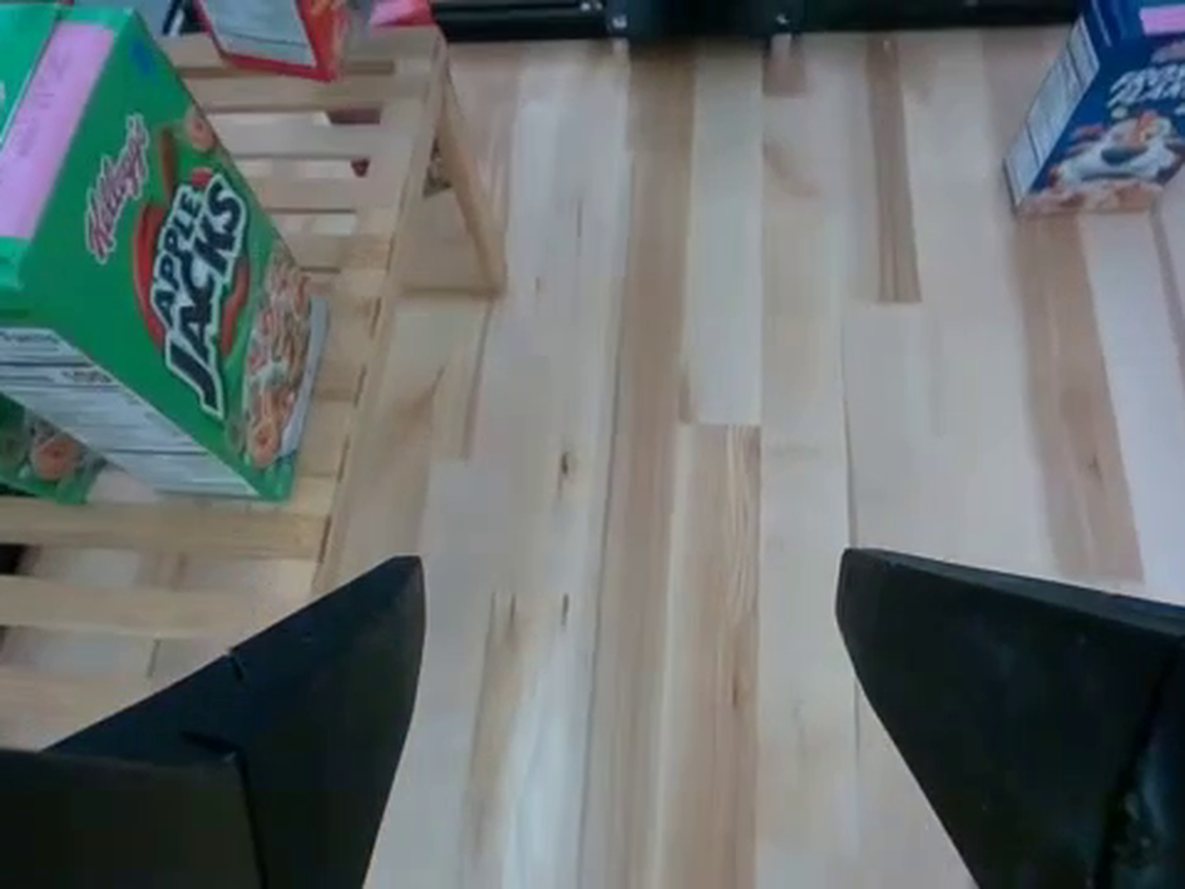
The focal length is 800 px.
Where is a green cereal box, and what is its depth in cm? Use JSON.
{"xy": [90, 270], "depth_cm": 16.8}
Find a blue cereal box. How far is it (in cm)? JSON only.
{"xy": [1159, 62], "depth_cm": 36.7}
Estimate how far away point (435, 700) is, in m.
0.40
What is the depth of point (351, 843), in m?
0.08
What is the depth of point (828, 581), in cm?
39.7
